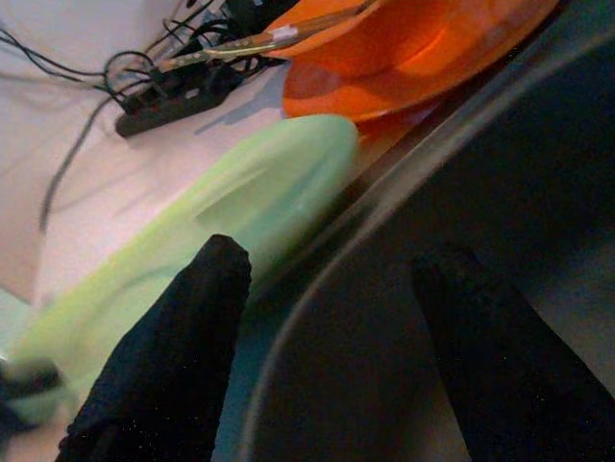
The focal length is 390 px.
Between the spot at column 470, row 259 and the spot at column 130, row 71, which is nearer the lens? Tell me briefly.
the spot at column 470, row 259
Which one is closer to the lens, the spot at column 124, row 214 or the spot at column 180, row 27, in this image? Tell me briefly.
The spot at column 124, row 214 is in front.
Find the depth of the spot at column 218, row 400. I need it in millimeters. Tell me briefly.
It's roughly 75 mm from the lens.
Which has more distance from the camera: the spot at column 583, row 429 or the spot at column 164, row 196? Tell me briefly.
Farther: the spot at column 164, row 196
